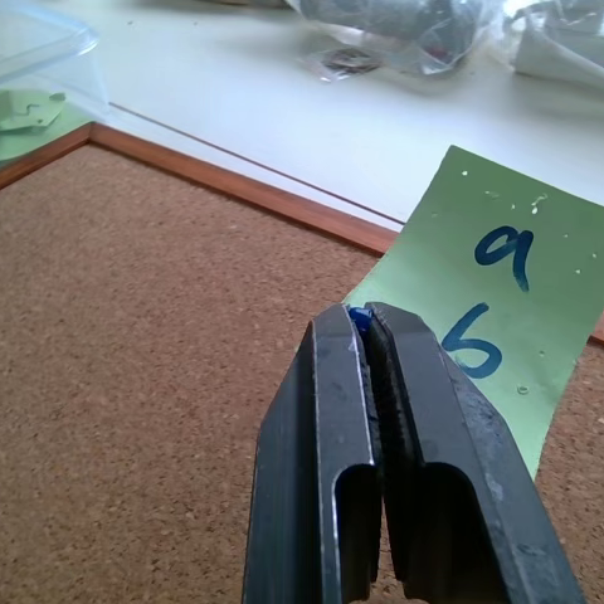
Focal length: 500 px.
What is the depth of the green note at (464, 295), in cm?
12.6
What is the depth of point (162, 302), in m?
0.214
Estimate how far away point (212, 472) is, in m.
0.159
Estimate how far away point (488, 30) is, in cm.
39.8
